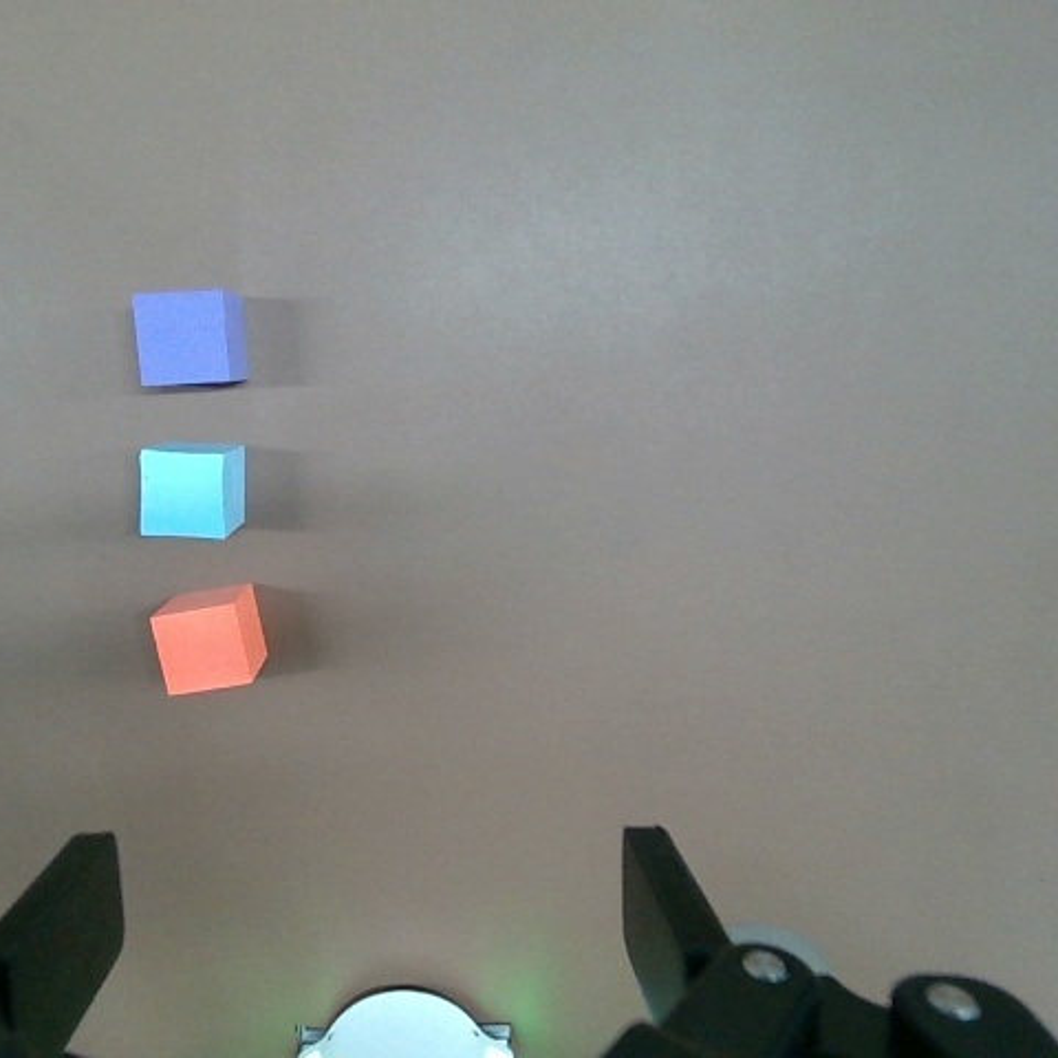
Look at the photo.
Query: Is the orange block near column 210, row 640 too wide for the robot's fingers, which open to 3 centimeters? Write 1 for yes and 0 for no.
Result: 1
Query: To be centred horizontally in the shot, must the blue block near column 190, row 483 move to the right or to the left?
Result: right
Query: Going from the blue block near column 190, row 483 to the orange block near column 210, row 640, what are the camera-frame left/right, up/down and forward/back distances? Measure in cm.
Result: 0.7 to the right; 11.0 down; 2.4 forward
